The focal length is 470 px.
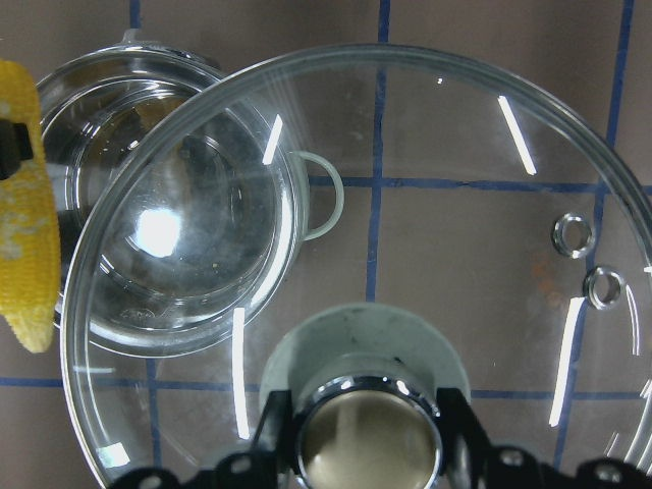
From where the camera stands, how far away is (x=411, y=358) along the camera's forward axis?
0.151 metres

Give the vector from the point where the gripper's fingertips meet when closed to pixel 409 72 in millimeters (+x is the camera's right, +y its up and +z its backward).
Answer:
(18, 121, -15)

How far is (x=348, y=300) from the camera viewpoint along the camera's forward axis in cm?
51.8

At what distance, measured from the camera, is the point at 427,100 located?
0.378 m

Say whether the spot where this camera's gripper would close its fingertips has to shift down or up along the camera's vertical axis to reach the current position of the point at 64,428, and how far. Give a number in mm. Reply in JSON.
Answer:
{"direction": "down", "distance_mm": 158}

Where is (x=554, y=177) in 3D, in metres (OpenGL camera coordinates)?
(0.191, 0.056, -0.398)

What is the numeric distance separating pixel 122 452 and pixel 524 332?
0.444 metres

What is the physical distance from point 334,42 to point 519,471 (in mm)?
439

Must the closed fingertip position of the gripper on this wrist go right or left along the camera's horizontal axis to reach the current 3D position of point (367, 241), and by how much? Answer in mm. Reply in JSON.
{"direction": "right", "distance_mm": 30}

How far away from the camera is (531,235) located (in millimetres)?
502

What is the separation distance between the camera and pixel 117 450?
19.9 cm

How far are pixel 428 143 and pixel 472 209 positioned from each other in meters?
0.085

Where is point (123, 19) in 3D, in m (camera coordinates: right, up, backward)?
(-0.199, 0.220, -0.461)

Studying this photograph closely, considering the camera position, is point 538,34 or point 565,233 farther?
point 565,233

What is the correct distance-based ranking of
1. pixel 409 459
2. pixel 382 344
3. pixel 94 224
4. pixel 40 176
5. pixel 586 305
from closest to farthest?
1. pixel 409 459
2. pixel 382 344
3. pixel 94 224
4. pixel 40 176
5. pixel 586 305

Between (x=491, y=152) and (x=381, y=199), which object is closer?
(x=491, y=152)

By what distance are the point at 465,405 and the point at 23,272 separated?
0.280 meters

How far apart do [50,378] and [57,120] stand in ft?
1.048

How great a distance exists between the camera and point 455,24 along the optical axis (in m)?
0.461

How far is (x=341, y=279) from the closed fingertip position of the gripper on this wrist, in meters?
0.354

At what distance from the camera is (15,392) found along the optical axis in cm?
54.4

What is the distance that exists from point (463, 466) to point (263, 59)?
1.414 feet

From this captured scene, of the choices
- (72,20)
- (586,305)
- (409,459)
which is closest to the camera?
(409,459)

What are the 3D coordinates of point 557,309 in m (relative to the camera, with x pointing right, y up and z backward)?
(0.251, -0.071, -0.518)

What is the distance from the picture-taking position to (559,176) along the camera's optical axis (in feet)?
1.282

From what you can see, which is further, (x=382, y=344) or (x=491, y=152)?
(x=491, y=152)

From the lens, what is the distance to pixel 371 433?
129mm
